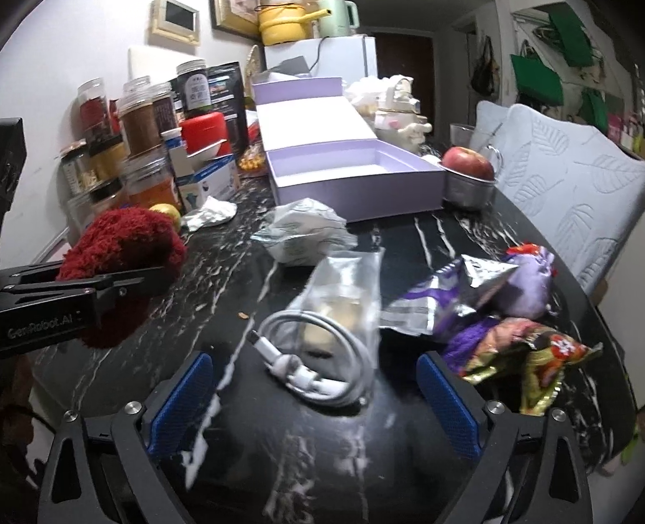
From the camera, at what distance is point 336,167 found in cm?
48.4

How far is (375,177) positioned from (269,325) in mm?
211

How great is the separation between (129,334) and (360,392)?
0.471 feet

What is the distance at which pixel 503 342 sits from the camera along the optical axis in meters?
0.117

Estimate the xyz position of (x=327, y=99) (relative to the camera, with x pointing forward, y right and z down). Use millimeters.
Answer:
(553, 16, -406)

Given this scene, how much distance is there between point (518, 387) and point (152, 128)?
0.511m

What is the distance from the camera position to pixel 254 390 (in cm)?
14.6

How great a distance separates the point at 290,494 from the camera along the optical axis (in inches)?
3.63

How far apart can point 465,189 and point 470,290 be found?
202 millimetres

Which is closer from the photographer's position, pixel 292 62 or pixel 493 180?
pixel 493 180

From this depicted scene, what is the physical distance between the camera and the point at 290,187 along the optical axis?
26.9cm

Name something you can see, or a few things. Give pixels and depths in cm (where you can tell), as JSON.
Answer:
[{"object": "metal cup", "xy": [468, 192], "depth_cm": 29.5}, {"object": "coiled white cable", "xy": [316, 360]}, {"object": "clear bag", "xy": [345, 293]}]

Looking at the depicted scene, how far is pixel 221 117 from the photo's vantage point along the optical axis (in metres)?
0.404

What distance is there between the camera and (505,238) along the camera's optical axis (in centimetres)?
26.9

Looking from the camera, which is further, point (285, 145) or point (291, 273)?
point (285, 145)

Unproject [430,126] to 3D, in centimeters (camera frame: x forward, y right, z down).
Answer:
(46.3, 23.0, -29.3)

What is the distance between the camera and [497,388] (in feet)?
0.417

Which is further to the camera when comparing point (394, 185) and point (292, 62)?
point (292, 62)
